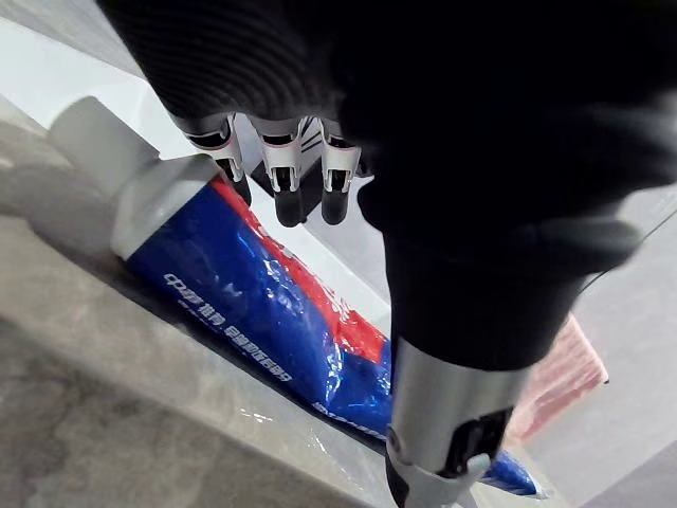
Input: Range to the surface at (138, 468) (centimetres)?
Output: Roughly 6.5 cm from the viewpoint.
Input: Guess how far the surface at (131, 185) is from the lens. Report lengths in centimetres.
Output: Its depth is about 9.5 cm.
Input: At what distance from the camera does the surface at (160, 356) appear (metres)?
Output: It's roughly 0.080 m from the lens.
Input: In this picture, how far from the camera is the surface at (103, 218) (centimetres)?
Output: 9.3 cm.
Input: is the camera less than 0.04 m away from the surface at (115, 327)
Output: No
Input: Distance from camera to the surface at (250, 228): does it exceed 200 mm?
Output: No
